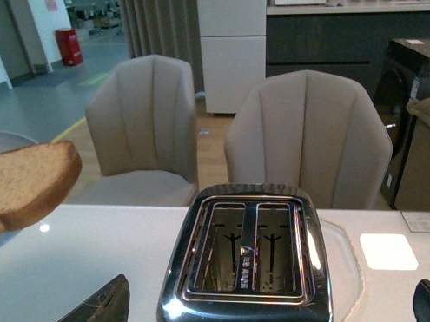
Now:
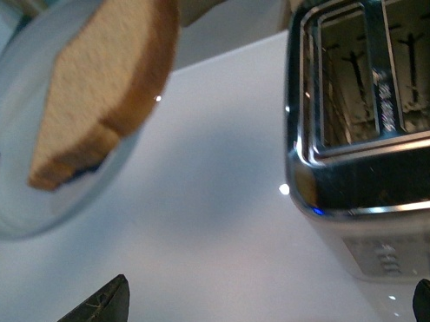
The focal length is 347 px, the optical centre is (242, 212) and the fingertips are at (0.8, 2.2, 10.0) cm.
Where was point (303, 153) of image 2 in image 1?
[178, 290]
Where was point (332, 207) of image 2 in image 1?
out of view
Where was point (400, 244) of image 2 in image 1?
out of view
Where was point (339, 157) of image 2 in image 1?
[203, 299]
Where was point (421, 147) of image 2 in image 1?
[261, 303]
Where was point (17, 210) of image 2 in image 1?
out of view
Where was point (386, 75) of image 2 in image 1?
[249, 250]
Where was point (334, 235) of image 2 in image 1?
out of view
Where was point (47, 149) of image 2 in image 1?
out of view
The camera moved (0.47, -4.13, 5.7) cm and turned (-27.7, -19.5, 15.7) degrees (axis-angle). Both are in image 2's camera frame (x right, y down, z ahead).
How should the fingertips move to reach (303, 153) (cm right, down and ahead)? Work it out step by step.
In image 1: (178, 290)
Lens distortion: small
Corrected for the turn = (178, 290) rotated by (27.7, 19.5, -15.7) degrees = (298, 117)
Parallax in y = 117 - 153 = -36 px
Pixels from centre = 117 - 212 = -95 px
Depth = (focal length × move down - pixels from centre × move ahead) / parallax = (347 × (-4.13) - (-95) × 5.7) / (-36) = (-1433.11 - (-541.5)) / (-36) = -891.61 / (-36) = 24.8 cm
Right of the camera = (x - centre x) × depth / focal length = (303 - 242) × 24.8 / 347 = 4.4 cm
Down from the camera = (y - centre y) × depth / focal length = (153 - 212) × 24.8 / 347 = -4.2 cm
Offset = (right, down, depth) - fingertips = (4.4, -4.2, 24.8) - (0.8, 2.2, 10.0) = (3.6, -6.4, 14.8) cm
Would closing now pinch that exact spot? no
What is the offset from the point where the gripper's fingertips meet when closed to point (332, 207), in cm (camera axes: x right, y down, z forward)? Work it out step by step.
In image 1: out of view, so can't triangulate
Depth by eye ≈ 22.9 cm
Right of the camera = (x - centre x) × depth / focal length = (332 - 242) × 22.9 / 347 = 5.9 cm
Down from the camera = (y - centre y) × depth / focal length = (207 - 212) × 22.9 / 347 = -0.3 cm
Offset = (right, down, depth) - fingertips = (5.9, -0.3, 22.9) - (0.8, 2.2, 10.0) = (5.1, -2.5, 12.9) cm
Would closing now pinch that exact spot? no
